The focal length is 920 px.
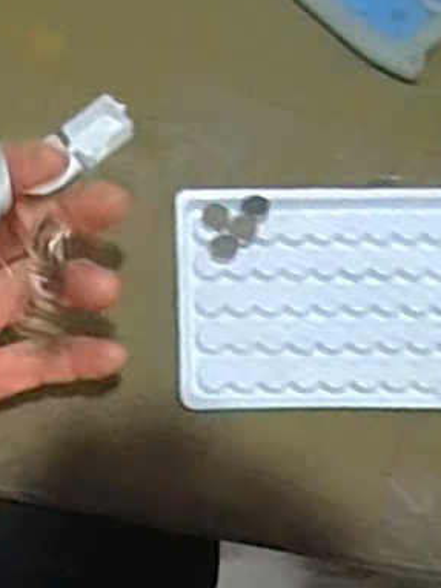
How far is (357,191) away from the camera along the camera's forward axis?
39.5 centimetres

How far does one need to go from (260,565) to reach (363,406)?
2.195ft

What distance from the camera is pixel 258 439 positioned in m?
0.345

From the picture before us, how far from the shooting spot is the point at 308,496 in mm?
339

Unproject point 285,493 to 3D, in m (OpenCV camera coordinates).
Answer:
(0.024, 0.074, 0.339)

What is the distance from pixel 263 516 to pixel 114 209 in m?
0.126

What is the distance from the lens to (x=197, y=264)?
374 mm

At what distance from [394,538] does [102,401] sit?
12.1cm

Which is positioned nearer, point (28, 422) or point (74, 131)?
point (28, 422)

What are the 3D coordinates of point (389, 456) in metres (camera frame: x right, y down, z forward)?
(0.063, 0.061, 0.347)

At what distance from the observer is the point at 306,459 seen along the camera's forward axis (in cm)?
34.3

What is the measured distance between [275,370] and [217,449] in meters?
0.038

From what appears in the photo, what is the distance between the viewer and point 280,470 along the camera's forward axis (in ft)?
1.119

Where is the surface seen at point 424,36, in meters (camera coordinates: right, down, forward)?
(0.088, -0.111, 0.430)

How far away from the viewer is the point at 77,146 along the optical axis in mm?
394

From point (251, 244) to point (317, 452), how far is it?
89 millimetres

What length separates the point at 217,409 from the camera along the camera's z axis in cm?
34.9

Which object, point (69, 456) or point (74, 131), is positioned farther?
point (74, 131)

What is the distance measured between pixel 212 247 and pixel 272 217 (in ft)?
0.093

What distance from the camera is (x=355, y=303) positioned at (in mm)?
374
